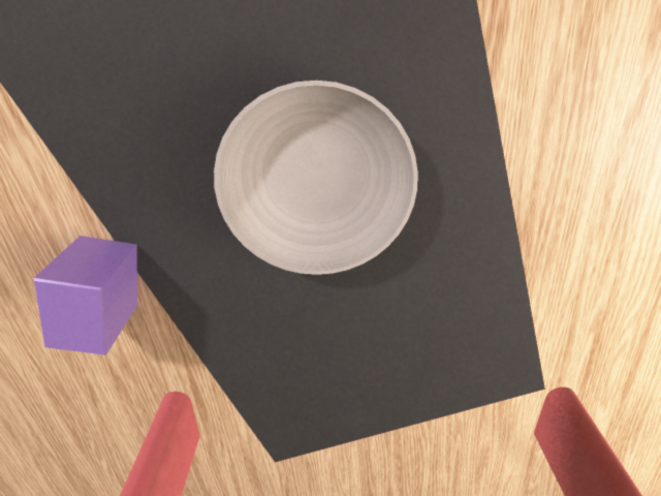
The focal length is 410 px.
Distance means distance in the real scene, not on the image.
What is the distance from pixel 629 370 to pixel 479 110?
13.75 inches

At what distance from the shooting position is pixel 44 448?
0.487 metres

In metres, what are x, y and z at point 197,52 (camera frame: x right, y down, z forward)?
(-0.093, -0.137, 0.289)

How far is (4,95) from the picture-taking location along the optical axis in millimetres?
299

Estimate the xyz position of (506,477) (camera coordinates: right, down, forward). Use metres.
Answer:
(0.230, 0.300, 0.541)

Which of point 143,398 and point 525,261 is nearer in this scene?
point 525,261

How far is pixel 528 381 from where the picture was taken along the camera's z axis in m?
0.456

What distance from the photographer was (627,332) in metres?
0.426

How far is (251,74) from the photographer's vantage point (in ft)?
0.974

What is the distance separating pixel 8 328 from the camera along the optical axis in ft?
1.313

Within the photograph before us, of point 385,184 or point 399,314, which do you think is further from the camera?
point 399,314

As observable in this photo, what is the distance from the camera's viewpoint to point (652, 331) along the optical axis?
1.398 ft

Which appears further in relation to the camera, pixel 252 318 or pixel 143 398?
pixel 143 398

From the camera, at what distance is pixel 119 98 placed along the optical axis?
302 millimetres

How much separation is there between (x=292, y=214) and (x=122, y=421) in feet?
1.070

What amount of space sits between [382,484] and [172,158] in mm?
475

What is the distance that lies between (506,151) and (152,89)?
0.274 m
